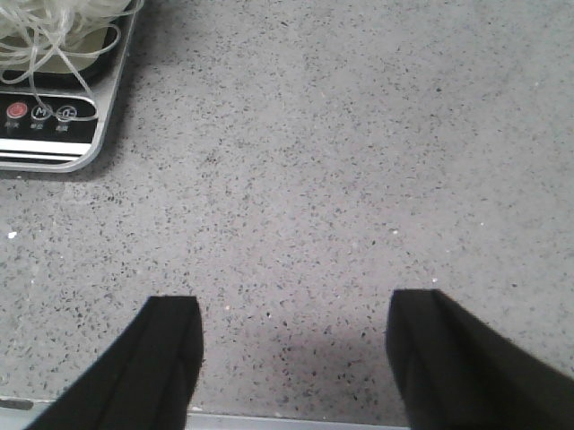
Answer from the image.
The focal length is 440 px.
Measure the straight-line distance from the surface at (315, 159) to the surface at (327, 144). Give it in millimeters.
15 millimeters or so.
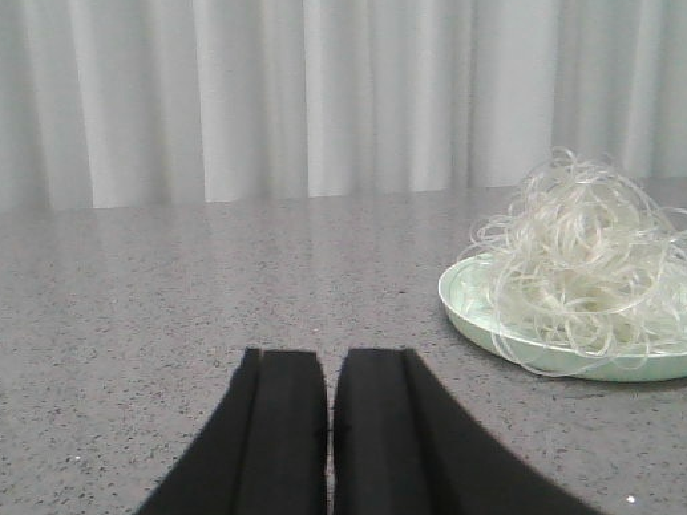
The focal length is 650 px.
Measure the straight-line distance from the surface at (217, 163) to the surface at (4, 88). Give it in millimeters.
253 millimeters or so.
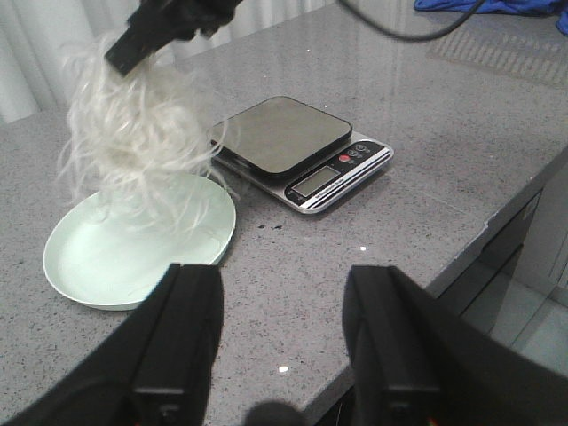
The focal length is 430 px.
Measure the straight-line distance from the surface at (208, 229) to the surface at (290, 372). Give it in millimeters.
174 millimeters or so.
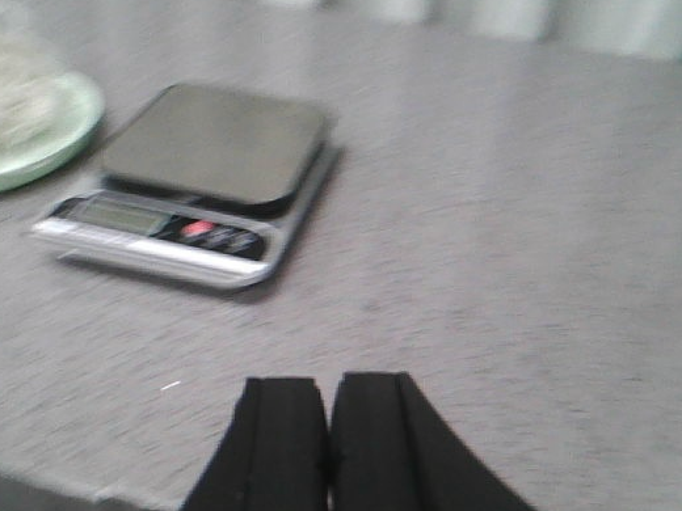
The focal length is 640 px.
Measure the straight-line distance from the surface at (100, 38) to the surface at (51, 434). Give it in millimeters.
497 millimeters or so.
